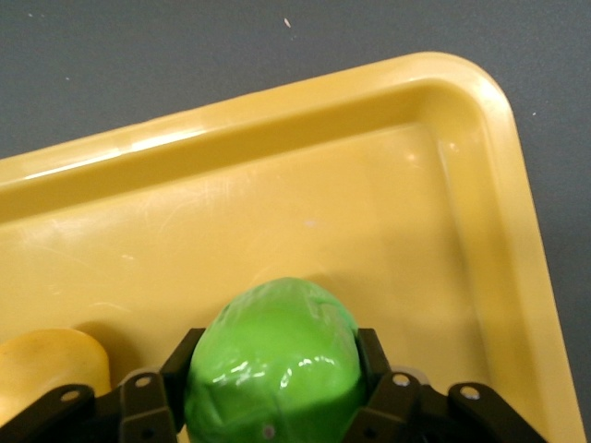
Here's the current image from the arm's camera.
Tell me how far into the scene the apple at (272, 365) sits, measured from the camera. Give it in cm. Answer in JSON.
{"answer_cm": 12}
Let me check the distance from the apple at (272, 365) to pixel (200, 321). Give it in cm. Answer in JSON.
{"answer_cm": 8}
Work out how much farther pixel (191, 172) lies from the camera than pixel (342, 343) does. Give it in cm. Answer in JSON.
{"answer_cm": 6}
